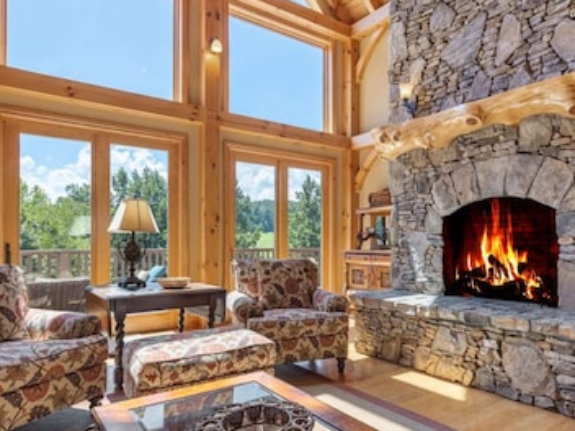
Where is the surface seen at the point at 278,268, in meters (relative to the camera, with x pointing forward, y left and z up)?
(3.90, 0.06, -0.47)

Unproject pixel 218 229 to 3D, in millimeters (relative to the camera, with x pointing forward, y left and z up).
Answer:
(5563, 814, -190)

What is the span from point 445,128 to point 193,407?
10.3 ft

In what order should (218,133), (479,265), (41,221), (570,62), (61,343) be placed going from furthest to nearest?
(218,133) → (41,221) → (479,265) → (570,62) → (61,343)

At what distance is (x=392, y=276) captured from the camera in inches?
180

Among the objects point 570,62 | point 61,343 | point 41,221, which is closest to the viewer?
point 61,343

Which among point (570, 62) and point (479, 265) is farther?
point (479, 265)

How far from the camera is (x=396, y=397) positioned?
293 centimetres

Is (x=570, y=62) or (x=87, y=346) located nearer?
(x=87, y=346)

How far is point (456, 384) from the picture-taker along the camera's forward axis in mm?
3181

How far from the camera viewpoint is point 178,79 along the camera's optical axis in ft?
18.2

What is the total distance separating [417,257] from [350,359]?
122 centimetres

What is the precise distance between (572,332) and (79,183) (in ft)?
15.2

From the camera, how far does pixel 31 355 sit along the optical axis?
2.36m

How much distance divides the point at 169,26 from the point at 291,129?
73.7 inches

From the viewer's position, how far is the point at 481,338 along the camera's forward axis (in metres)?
3.07

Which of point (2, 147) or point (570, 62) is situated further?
point (2, 147)

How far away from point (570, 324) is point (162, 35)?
5.10 metres

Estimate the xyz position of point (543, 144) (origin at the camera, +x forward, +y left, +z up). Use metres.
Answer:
(3.35, -1.96, 0.54)

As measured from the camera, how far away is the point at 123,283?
3736 mm

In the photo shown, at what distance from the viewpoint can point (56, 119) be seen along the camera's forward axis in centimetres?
479

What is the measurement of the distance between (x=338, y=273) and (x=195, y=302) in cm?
356

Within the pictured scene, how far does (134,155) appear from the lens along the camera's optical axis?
17.2 feet
